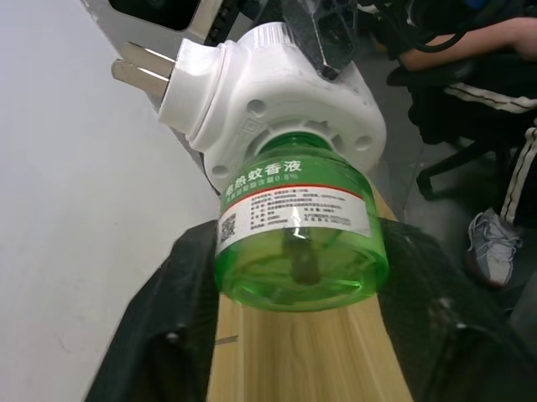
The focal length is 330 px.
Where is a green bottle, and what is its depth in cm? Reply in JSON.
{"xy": [321, 264], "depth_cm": 6.9}
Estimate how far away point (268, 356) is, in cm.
41.1
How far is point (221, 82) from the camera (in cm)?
9.2
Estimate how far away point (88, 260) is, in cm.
36.0
